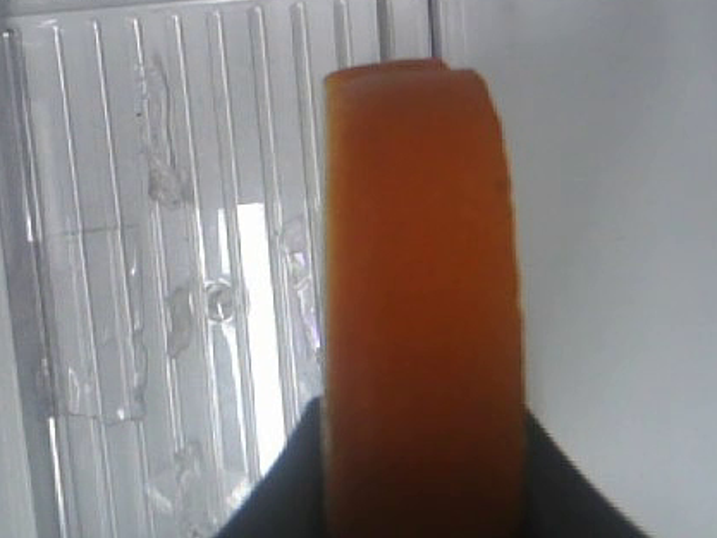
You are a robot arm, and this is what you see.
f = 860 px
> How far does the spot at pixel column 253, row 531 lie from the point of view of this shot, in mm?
Approx. 85 millimeters.
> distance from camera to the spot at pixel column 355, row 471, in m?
Approx. 0.081 meters.
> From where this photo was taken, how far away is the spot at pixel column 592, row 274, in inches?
Approx. 8.6 inches.
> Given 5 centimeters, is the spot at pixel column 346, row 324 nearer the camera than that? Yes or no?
No.
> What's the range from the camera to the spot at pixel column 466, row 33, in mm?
Approx. 214 millimeters.
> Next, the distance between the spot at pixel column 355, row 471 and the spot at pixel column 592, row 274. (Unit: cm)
Approx. 15.1 centimeters.
